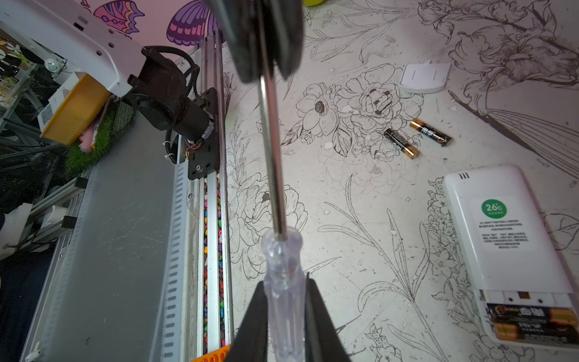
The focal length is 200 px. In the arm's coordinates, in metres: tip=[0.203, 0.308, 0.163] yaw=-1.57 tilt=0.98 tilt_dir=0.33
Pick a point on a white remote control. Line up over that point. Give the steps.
White remote control: at (507, 244)
Spot straight below the gripper: (344, 283)
Gap right in the image ≈ 0.136 m
Gap up in the image ≈ 0.027 m
Image right, in the arm's axes = (cos(yaw), sin(yaw)) = (cos(-1.57), sin(-1.57)) = (0.001, -1.000)
Image up, in the arm's axes = (-sin(yaw), cos(yaw)) = (1.000, 0.001)
Move = gap right × image right + gap up × image up = 0.136 × (0.001, -1.000) + 0.027 × (1.000, 0.001) = (0.027, -0.136) m
New position = tip + move = (0.203, 0.308) + (0.027, -0.136) = (0.230, 0.172) m
Length of the move = √(0.027² + (-0.136)²) = 0.139 m
Lined up already (within 0.02 m)? 0.139 ≥ 0.02, so no
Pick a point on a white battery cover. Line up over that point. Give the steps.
White battery cover: at (424, 76)
Spot straight below the gripper: (344, 283)
Gap right in the image ≈ 0.128 m
Gap up in the image ≈ 0.218 m
Image right, in the arm's axes = (cos(yaw), sin(yaw)) = (cos(-1.57), sin(-1.57)) = (0.001, -1.000)
Image up, in the arm's axes = (-sin(yaw), cos(yaw)) = (1.000, 0.001)
Move = gap right × image right + gap up × image up = 0.128 × (0.001, -1.000) + 0.218 × (1.000, 0.001) = (0.218, -0.128) m
New position = tip + move = (0.203, 0.308) + (0.218, -0.128) = (0.421, 0.180) m
Length of the move = √(0.218² + (-0.128)²) = 0.253 m
Lined up already (within 0.02 m)? 0.253 ≥ 0.02, so no
